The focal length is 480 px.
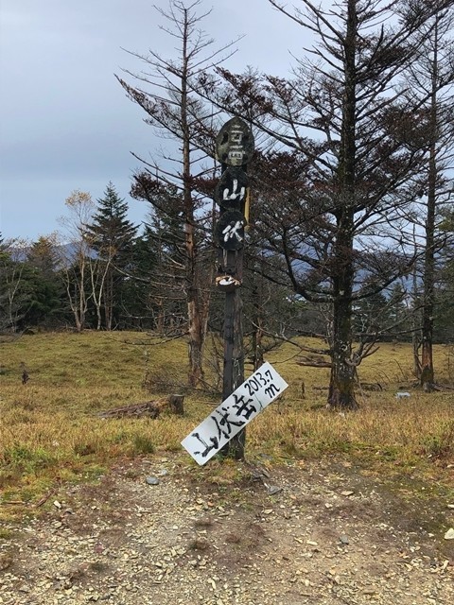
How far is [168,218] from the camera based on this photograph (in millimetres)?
15578

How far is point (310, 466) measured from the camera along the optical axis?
4.68 metres

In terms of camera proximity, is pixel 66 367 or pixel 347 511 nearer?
pixel 347 511

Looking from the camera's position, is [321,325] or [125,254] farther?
[125,254]

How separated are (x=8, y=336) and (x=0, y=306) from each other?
73.7 inches

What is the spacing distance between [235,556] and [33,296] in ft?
124

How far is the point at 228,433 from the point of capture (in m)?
4.19

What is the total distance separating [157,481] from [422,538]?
212 cm

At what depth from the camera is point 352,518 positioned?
370cm

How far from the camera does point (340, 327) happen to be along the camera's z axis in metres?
9.70

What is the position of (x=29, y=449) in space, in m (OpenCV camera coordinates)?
(-1.99, 1.49, 4.90)

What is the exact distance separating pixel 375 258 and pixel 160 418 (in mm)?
5088

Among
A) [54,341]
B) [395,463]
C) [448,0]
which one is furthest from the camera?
[54,341]

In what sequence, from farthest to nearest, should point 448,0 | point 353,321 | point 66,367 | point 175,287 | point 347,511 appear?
1. point 66,367
2. point 175,287
3. point 353,321
4. point 448,0
5. point 347,511

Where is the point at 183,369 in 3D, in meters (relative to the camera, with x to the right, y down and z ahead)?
(-2.06, 3.19, 23.20)

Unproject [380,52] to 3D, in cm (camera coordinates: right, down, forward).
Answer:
(282, -459, 889)

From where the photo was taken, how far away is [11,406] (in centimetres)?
1235

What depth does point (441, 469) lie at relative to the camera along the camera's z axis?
4.57 meters

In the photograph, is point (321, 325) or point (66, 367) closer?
point (321, 325)

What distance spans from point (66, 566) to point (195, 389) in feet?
39.4

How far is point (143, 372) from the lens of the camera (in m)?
22.7

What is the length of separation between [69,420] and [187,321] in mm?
8353

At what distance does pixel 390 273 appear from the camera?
914 centimetres
